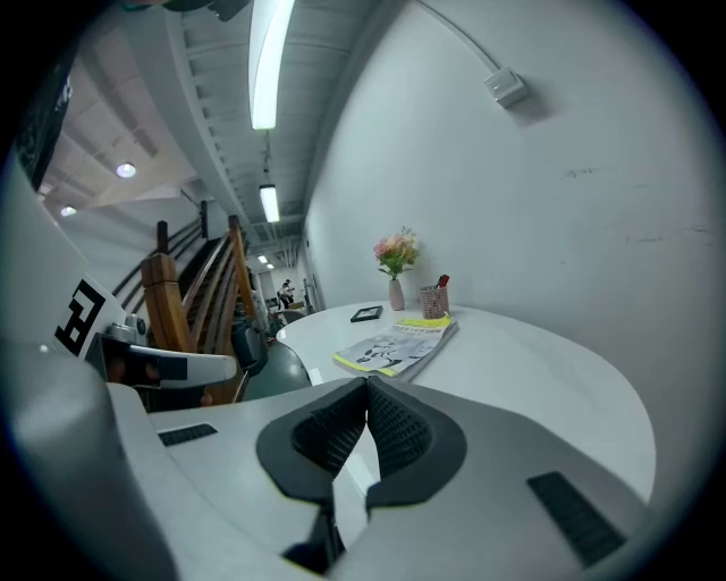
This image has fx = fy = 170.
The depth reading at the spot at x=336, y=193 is 137 centimeters.
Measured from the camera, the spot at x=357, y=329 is 58 centimeters away.
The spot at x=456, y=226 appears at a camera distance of 51 centimeters.
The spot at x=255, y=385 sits 175 centimeters from the camera.
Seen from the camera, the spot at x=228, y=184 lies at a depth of 171 centimeters.
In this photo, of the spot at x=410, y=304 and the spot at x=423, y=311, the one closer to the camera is the spot at x=423, y=311.
